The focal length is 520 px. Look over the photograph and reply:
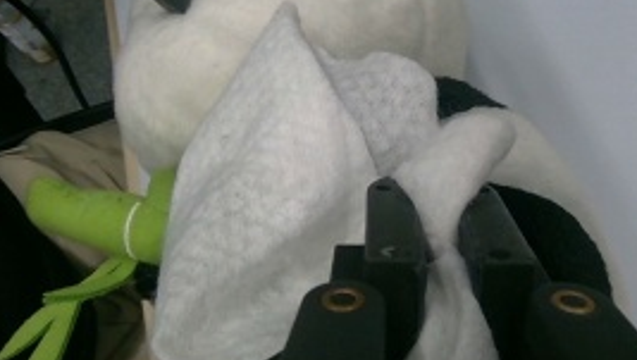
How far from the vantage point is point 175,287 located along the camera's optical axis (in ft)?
0.366

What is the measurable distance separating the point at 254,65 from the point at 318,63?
0.055 feet

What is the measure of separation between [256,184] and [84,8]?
135.2 cm

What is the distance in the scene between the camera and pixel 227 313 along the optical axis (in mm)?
106

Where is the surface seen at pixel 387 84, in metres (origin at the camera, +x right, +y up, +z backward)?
(0.018, 0.025, -0.134)

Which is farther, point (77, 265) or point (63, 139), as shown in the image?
point (63, 139)

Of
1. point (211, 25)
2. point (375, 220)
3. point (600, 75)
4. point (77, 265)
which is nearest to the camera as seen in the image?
point (375, 220)

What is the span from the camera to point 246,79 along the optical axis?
0.132 m

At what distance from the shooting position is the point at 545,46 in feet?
0.869

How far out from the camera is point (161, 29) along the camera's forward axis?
0.545 ft

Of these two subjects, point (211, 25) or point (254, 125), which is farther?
point (211, 25)

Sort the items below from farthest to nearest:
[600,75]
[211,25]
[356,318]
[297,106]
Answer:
[600,75], [211,25], [297,106], [356,318]

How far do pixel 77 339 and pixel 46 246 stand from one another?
0.065m

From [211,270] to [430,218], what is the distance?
0.148ft

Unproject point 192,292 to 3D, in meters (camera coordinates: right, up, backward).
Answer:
(-0.025, -0.023, -0.108)

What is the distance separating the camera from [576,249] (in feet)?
0.357

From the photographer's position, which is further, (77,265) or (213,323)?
(77,265)

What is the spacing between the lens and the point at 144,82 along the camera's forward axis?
166 mm

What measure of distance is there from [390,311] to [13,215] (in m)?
0.349

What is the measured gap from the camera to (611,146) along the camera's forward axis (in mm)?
236

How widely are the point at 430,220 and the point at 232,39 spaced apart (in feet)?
0.302

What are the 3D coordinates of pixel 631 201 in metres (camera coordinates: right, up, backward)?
(0.143, -0.010, -0.223)

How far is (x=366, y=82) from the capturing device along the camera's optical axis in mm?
136
